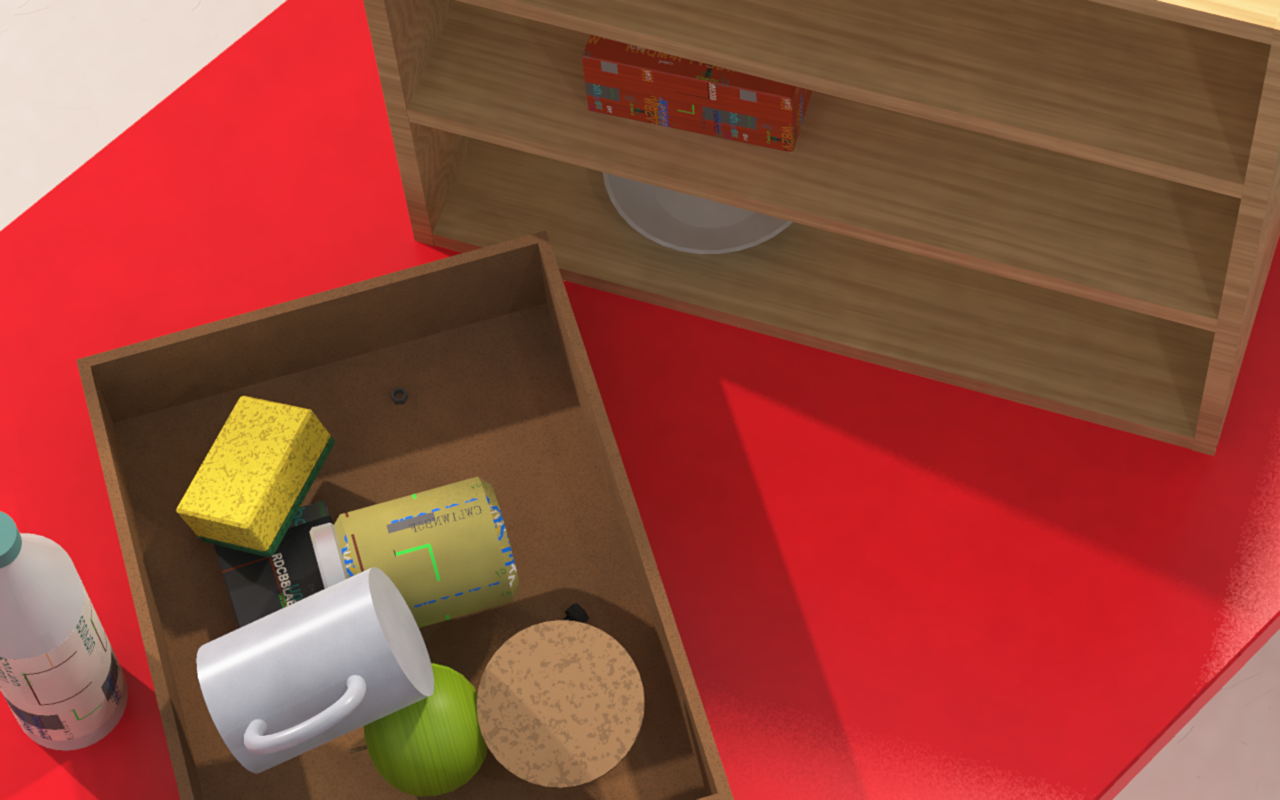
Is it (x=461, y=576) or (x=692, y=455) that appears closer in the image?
(x=461, y=576)

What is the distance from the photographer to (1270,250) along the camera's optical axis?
6.550ft

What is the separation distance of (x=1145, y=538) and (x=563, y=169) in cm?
45.0

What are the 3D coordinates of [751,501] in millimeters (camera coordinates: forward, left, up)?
(2005, -69, -63)

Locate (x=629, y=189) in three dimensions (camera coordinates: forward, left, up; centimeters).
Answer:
(209.0, 0.7, 13.5)

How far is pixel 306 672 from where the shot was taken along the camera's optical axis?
1.811 m

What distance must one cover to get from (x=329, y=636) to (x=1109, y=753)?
0.466 meters

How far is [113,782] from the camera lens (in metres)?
1.936

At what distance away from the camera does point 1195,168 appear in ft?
5.756

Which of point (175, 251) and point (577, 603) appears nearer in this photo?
point (577, 603)

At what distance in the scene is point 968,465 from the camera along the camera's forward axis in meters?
2.009

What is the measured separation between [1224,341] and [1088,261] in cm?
9.1

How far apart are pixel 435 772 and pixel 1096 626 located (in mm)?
408

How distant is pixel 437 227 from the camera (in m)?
2.100

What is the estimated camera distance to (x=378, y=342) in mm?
2063

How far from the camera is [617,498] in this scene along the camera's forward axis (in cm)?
195.6

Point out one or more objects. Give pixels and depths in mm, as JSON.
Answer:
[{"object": "coaster", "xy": [560, 704], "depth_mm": 1871}, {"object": "jar", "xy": [427, 550], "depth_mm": 1888}]
